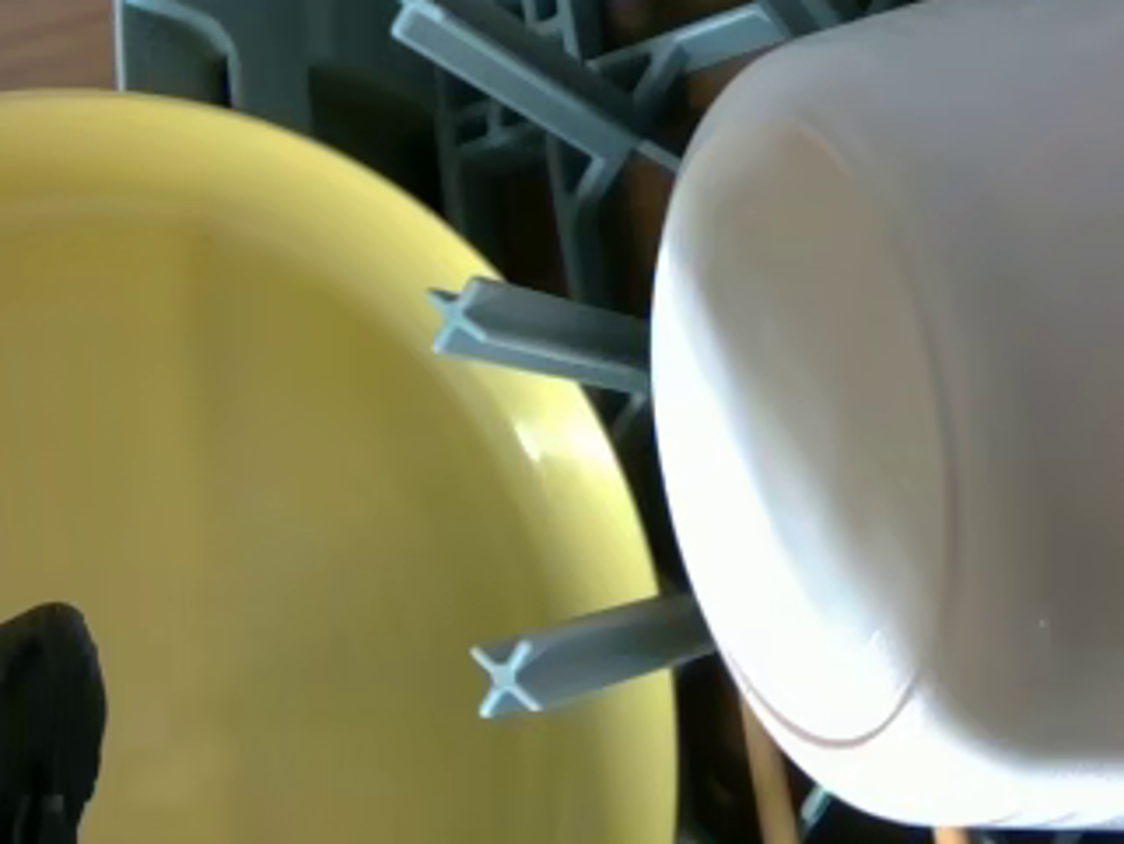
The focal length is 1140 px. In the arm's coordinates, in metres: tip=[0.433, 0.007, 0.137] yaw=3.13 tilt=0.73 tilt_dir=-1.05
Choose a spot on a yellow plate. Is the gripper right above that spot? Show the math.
Yellow plate: pixel (1, 362)
Where the gripper would land: (807, 654)
Offset right in the picture ~ -0.127 m
Offset up in the picture ~ 0.040 m
Picture right, in the arm's axes = (cos(yaw), sin(yaw)) = (cos(3.13), sin(3.13)) = (-1.000, 0.012)
Picture up, in the arm's axes = (-sin(yaw), cos(yaw)) = (-0.012, -1.000)
Move = offset right * picture right + offset up * picture up = -0.127 * (-1.000, 0.012) + 0.040 * (-0.012, -1.000) = (0.127, -0.042) m
Goal = tip + move = (0.433, 0.007) + (0.127, -0.042) = (0.560, -0.035) m
Distance to move = sqrt(0.127**2 + (-0.042)**2) = 0.134 m
Lined up (within 0.02 m)? 0.134 >= 0.02, so no
